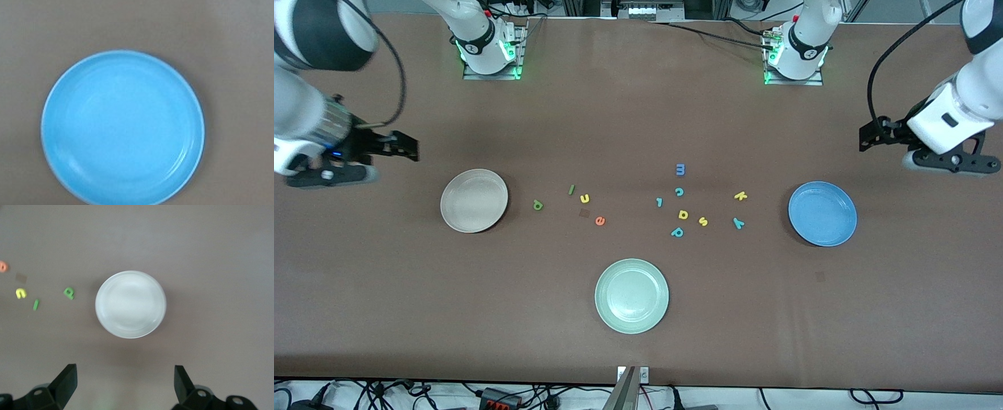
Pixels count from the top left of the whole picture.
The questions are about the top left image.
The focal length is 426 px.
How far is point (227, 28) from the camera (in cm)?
51.2
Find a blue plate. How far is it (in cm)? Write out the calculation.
Pixel: (124, 131)
Endpoints: (41, 131), (205, 131)
Size in pixels = 205 - 41 = 164 px
True size: about 20.0 cm
Distance from the camera = focal length * true size / size in pixels = 426 * 20.0 / 164 = 52.0 cm
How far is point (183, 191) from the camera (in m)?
0.558
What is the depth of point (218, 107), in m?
0.534
